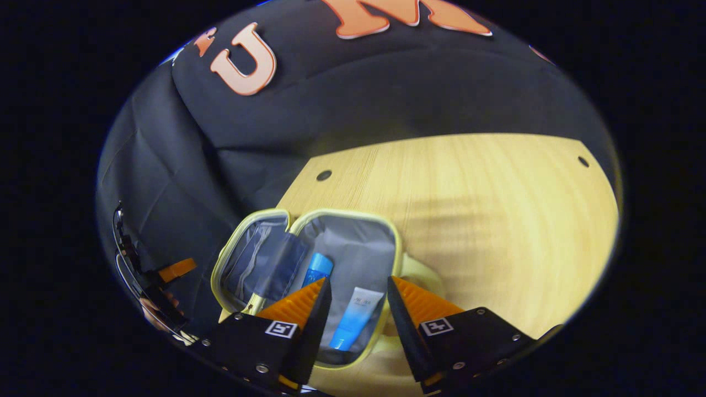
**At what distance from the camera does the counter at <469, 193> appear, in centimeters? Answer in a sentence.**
In this image, the depth of the counter at <469, 193> is roughly 29.0 centimeters.

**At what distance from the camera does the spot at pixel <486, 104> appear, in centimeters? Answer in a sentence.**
In this image, the depth of the spot at pixel <486, 104> is roughly 26.0 centimeters.

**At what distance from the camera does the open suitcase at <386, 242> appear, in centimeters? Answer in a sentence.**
In this image, the depth of the open suitcase at <386, 242> is roughly 27.4 centimeters.

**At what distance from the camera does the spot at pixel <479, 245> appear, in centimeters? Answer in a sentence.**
In this image, the depth of the spot at pixel <479, 245> is roughly 22.1 centimeters.

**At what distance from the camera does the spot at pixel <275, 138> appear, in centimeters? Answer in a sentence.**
In this image, the depth of the spot at pixel <275, 138> is roughly 51.6 centimeters.

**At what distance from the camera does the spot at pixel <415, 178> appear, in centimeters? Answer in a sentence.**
In this image, the depth of the spot at pixel <415, 178> is roughly 37.1 centimeters.

